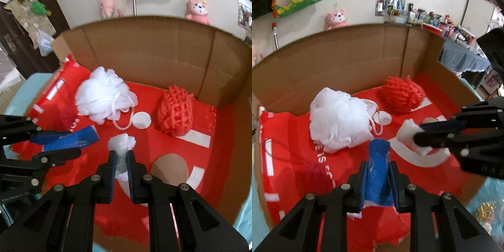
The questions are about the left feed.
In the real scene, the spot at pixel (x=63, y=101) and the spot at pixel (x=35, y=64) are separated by 1.199 m, point to point.
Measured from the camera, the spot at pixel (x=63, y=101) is 0.228 m away.
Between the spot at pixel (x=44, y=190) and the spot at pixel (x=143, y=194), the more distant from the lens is the spot at pixel (x=44, y=190).
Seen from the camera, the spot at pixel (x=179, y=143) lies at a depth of 0.168 m.
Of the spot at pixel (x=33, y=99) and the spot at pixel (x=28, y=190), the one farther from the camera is the spot at pixel (x=33, y=99).
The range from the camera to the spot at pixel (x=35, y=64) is 0.867 m.
